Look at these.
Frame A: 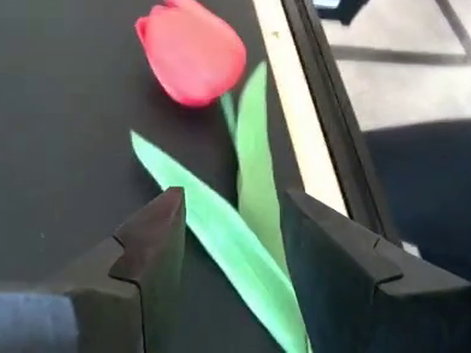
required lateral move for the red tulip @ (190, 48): left
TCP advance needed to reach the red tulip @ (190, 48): 2.2 in
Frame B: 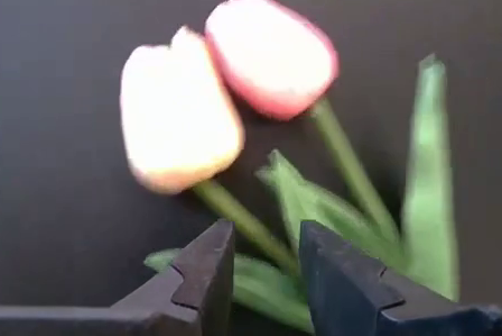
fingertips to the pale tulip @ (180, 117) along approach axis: 0.8 in
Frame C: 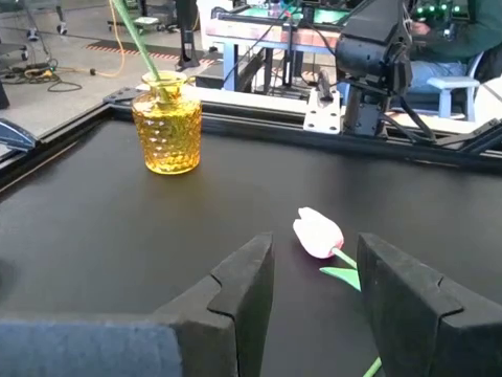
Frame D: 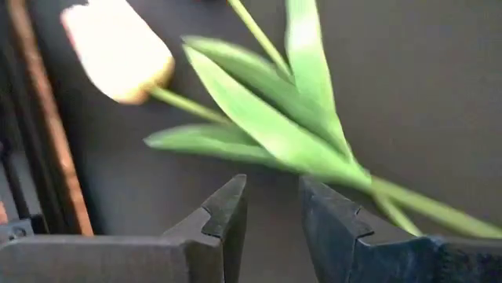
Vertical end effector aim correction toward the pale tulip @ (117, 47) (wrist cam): up
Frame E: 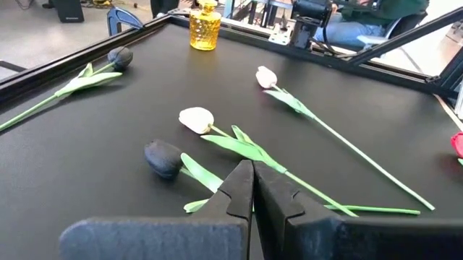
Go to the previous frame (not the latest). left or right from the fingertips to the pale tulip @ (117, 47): left
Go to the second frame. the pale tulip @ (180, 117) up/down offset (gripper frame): up: 1.3 in
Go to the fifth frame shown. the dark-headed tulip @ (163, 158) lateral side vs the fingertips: left
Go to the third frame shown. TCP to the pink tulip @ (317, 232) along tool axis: 6.1 in
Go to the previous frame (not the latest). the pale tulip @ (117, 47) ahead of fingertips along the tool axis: 1.4 in
